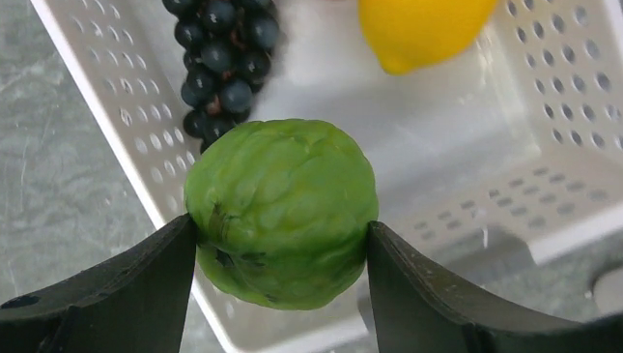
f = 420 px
Input: Would the white perforated basket at (607,188) be more than 0.3m from the camera in this shot?
Output: no
Input: Which object lies further away from the lens, the green fruit at (281,211) or the point at (376,28)?
Output: It's the point at (376,28).
Input: camera to the point at (384,118) distance pls
No need to be exact.
Output: I'd estimate 0.25m.
Input: Which has more distance from the camera: the point at (146,23) or the point at (305,316)?
Output: The point at (146,23) sits farther back.
